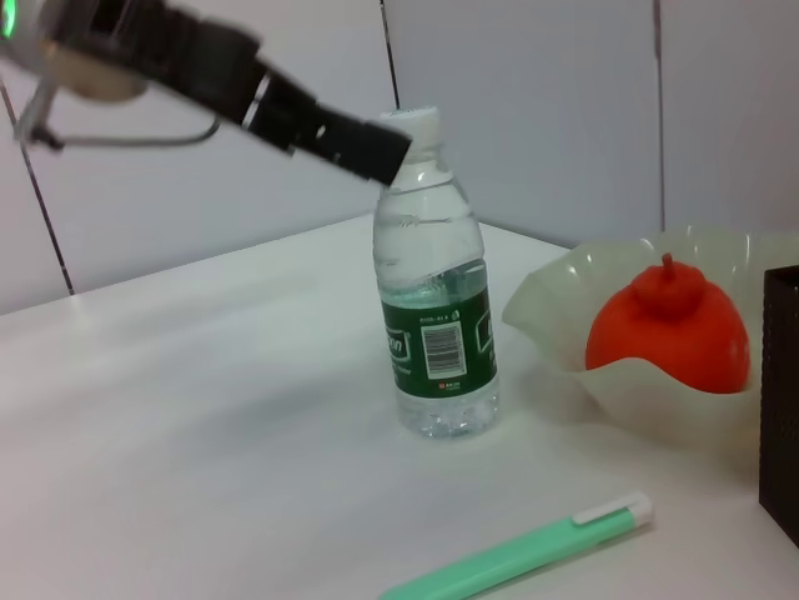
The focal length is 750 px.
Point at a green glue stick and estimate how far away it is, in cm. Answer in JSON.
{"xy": [558, 540], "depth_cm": 32.3}
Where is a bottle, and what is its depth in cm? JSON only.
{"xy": [428, 240], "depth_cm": 38.3}
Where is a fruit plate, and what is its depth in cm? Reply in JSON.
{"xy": [556, 303], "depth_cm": 47.8}
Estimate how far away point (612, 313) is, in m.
0.427
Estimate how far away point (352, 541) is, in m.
0.357
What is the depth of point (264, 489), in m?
0.408
